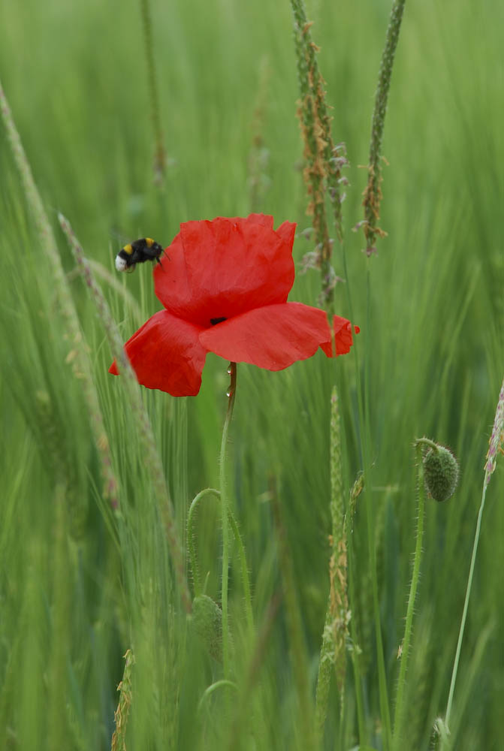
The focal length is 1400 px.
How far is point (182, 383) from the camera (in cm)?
44.2
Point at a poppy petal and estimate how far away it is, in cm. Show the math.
Position in the image: (226, 268)
Edges: (155, 291), (291, 247)
Apparent size = sqrt((291 - 155)**2 + (291 - 247)**2) = 143 px
Physical size ~ 4.6 cm
Distance from the camera = focal length * physical size / apparent size = 1400 * 4.6 / 143 = 45.0 cm
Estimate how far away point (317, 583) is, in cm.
57.6
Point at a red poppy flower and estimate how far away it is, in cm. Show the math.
Position in the image: (228, 306)
Edges: (111, 367), (291, 279)
Apparent size = sqrt((291 - 111)**2 + (367 - 279)**2) = 200 px
Physical size ~ 6.4 cm
Distance from the camera = focal length * physical size / apparent size = 1400 * 6.4 / 200 = 44.8 cm
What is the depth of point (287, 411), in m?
0.561
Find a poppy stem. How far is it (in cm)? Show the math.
Position in the image: (226, 516)
Edges: (224, 676), (230, 363)
Apparent size = sqrt((230 - 224)**2 + (676 - 363)**2) = 313 px
Physical size ~ 9.9 cm
Distance from the camera = focal length * physical size / apparent size = 1400 * 9.9 / 313 = 44.3 cm
